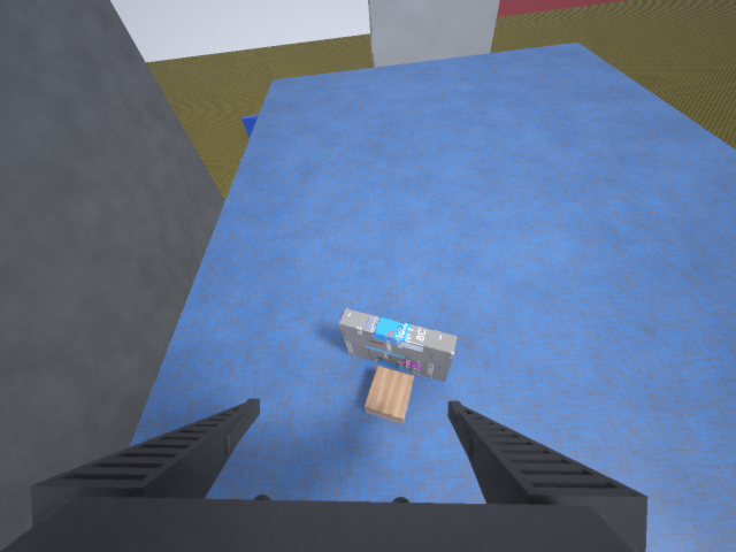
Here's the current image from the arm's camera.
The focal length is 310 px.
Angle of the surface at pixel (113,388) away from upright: 0°
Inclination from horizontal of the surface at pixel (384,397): 0°
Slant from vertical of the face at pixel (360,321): 89°
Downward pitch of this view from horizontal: 52°
